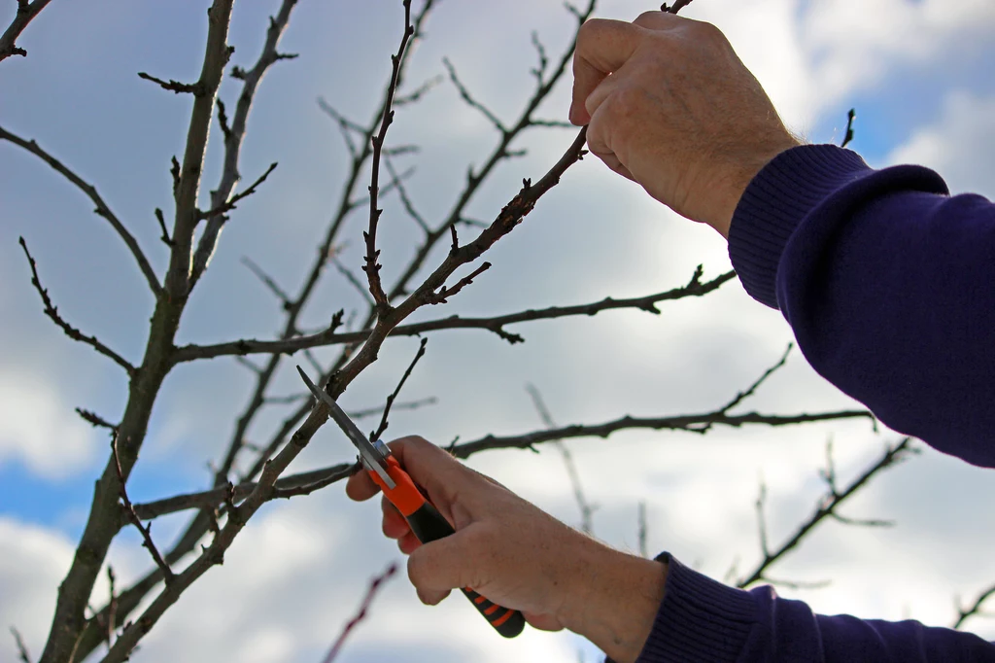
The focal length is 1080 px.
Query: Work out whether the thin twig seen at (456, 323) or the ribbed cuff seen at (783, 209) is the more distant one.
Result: thin twig
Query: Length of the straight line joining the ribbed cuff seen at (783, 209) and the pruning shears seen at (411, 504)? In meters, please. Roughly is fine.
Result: 0.28
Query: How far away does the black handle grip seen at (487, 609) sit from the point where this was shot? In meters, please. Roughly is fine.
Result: 0.66
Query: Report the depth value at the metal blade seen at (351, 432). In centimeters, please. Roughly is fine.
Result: 69
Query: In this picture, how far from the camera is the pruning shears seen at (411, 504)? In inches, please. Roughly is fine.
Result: 26
